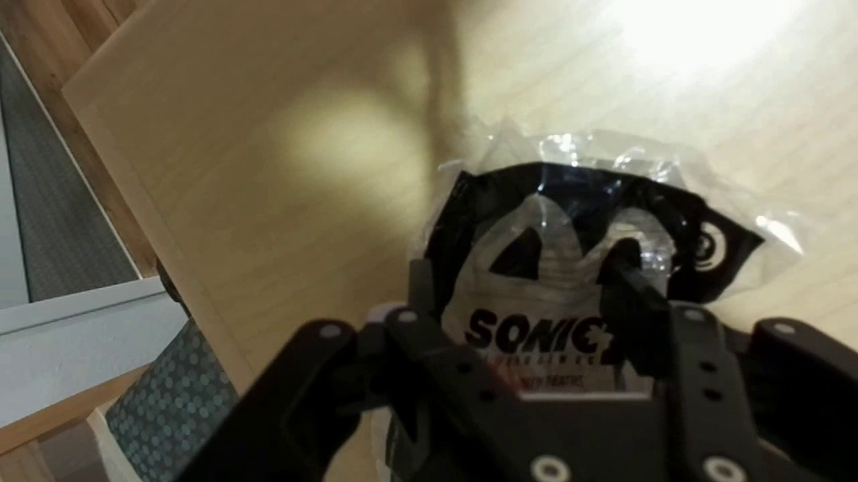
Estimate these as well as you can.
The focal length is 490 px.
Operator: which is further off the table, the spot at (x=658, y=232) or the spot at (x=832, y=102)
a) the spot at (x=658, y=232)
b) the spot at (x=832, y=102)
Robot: a)
